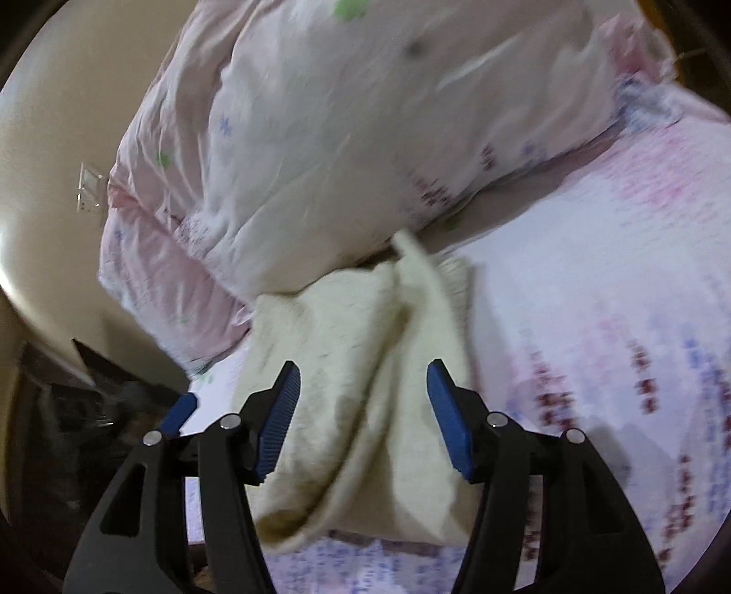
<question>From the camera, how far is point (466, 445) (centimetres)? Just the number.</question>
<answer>6.9</answer>
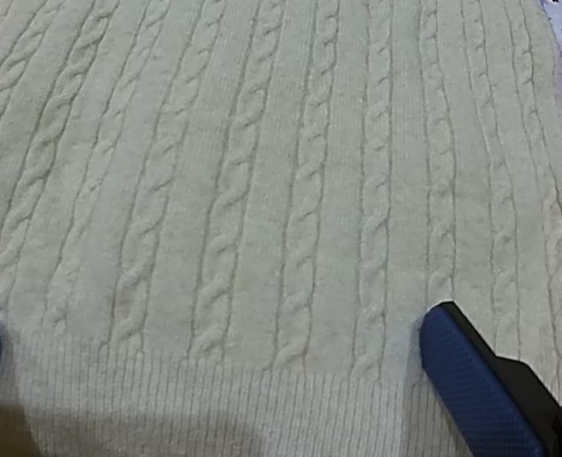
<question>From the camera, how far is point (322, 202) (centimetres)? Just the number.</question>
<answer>12.0</answer>
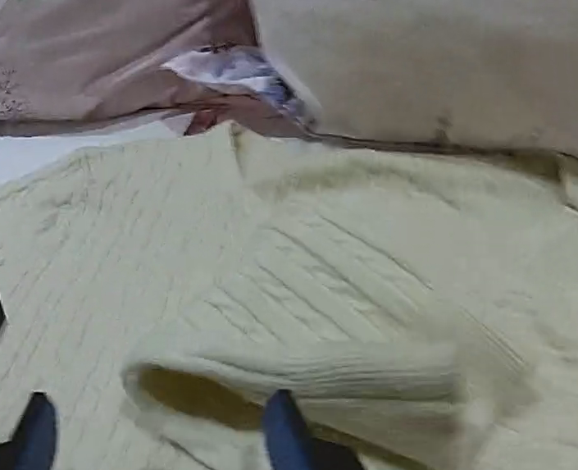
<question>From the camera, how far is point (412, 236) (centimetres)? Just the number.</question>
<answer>22.3</answer>
